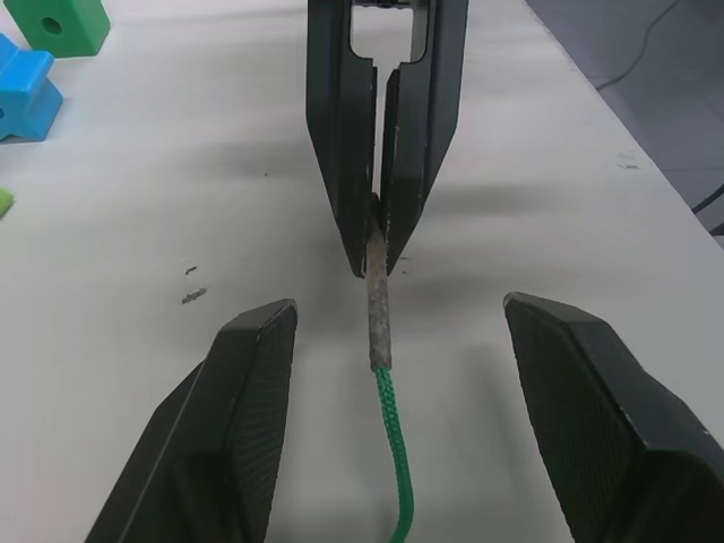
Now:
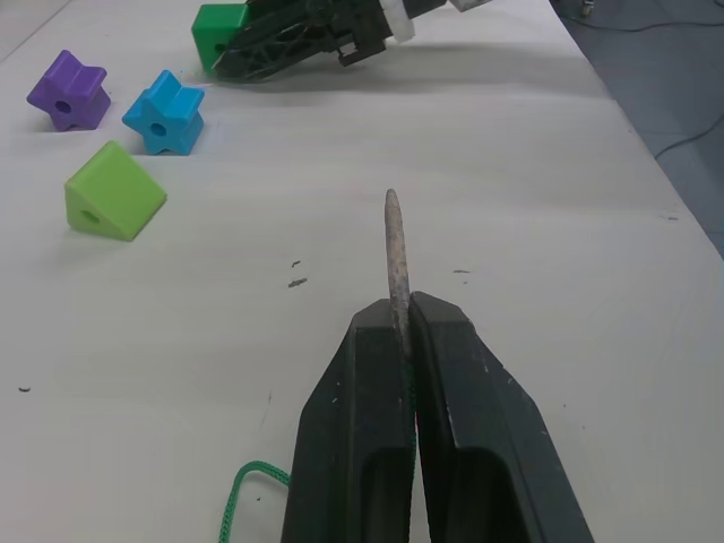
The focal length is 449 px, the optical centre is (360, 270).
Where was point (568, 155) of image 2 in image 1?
[509, 103]
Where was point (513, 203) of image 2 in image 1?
[453, 165]
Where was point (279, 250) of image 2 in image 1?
[169, 254]
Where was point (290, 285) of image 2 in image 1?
[184, 301]
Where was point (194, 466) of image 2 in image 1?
out of view
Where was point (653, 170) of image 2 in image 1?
[604, 112]
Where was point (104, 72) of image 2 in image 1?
out of view
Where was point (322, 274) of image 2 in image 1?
[226, 280]
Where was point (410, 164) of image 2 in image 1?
hidden
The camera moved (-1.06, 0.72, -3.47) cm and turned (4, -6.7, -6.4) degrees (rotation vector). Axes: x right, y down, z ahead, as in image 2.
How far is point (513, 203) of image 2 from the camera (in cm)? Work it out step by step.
Same point in image 1: (453, 165)
Lens distortion: small
With the camera's turn undone = (453, 165) rotated by (-4, 6.7, 6.4) degrees = (517, 209)
Shift in y = 209 - 203 = 6 px, too small to triangulate
Estimated depth ~ 19.4 cm
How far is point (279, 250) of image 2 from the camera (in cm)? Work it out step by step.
Same point in image 1: (169, 254)
Lens distortion: small
With the camera's turn undone = (169, 254) rotated by (-4, 6.7, 6.4) degrees = (230, 268)
Shift in x = 230 - 279 = -49 px
Pixels from centre = 230 - 360 = -130 px
Depth = (focal length * move right - pixels from centre * move ahead) / shift = (449 * (-1.06) - (-130) * (-3.47)) / (-49) = (-475.94 - 451.1) / (-49) = -927.04 / (-49) = 18.9 cm
